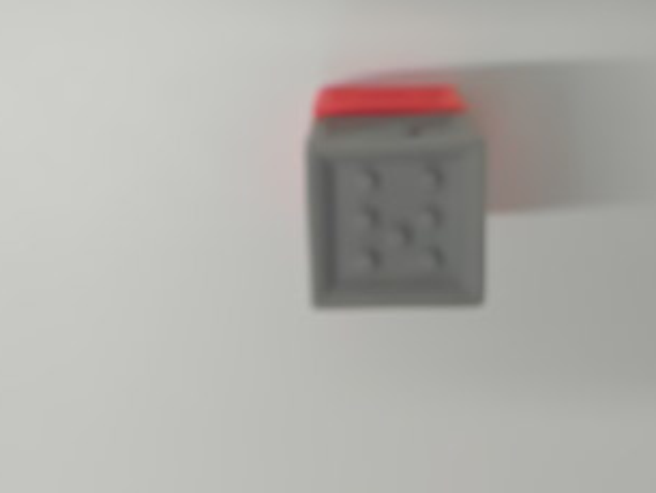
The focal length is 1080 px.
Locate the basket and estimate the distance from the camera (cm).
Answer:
no basket in this image
Give the pixel coordinates of a grey cube.
Answer:
(399,221)
red cube visible?
Answer:
yes
I want to know how far point (515,356) is from the camera. Use cm. Digits only.
Answer:
45.1
